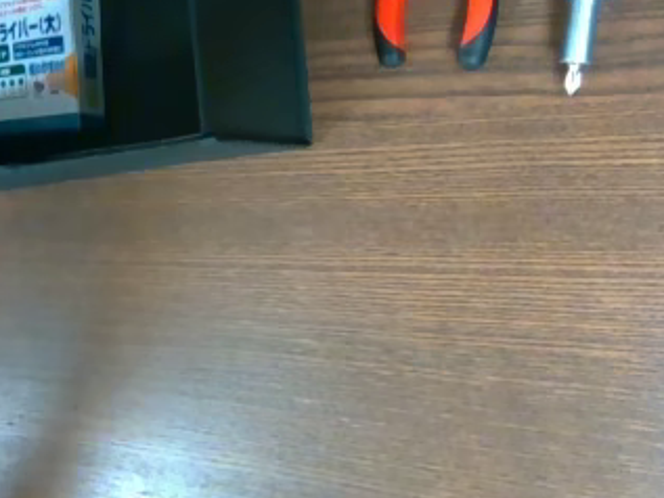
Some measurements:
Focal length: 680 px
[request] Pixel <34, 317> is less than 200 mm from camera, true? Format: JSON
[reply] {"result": false}
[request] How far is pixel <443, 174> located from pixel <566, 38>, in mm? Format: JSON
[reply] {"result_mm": 74}
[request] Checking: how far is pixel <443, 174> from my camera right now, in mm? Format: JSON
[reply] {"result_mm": 291}
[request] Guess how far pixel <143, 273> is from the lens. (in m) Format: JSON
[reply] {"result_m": 0.358}
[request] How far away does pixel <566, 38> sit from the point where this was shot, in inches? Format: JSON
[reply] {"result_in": 10.1}
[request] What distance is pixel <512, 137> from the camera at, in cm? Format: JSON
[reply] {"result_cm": 27.8}
